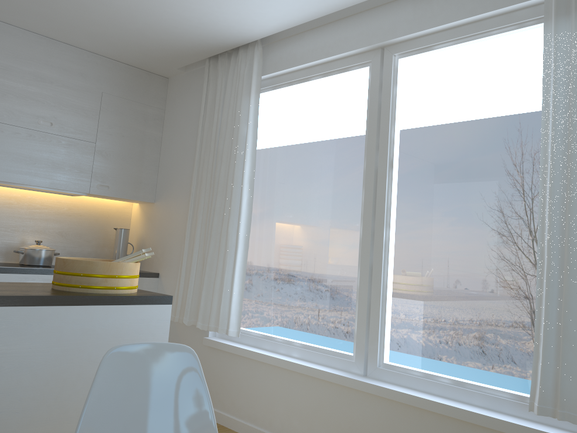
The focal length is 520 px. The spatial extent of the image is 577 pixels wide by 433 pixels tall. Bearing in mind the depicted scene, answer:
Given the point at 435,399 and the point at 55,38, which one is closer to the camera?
the point at 435,399

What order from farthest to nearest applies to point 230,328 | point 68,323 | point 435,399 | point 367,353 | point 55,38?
point 55,38
point 230,328
point 367,353
point 435,399
point 68,323

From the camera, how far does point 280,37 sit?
144 inches

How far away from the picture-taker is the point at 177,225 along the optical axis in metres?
4.31

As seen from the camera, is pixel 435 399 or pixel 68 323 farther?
pixel 435 399

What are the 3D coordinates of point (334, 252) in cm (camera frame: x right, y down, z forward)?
(28, 22, 322)

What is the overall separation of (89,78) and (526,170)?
11.1 feet

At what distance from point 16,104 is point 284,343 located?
8.53 feet

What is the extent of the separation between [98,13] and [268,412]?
2858 millimetres

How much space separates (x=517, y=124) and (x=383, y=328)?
4.21 ft

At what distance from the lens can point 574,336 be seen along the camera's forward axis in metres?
2.06

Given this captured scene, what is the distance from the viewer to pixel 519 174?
2.47 m

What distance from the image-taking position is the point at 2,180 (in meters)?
3.73

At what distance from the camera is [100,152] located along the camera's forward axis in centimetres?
424

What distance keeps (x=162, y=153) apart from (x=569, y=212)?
3.41 m

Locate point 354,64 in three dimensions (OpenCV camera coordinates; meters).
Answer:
(0.42, -0.96, 3.23)

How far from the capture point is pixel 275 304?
11.6 ft

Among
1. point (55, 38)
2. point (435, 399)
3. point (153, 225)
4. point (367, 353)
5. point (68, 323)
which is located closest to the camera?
point (68, 323)

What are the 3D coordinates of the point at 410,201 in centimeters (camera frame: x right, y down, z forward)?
(68, -9, 288)

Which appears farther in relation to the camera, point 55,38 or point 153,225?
point 153,225

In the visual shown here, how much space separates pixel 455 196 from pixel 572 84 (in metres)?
0.77

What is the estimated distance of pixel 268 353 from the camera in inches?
134

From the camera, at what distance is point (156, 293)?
8.07 feet
